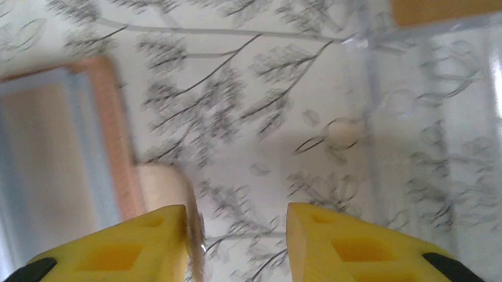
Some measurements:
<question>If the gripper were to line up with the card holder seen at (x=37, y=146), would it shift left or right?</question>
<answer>left</answer>
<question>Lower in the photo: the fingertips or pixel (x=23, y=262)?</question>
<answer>pixel (x=23, y=262)</answer>
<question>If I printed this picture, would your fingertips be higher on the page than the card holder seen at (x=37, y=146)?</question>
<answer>no</answer>
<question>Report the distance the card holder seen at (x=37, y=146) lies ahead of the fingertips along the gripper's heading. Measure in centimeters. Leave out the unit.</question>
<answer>4.2</answer>
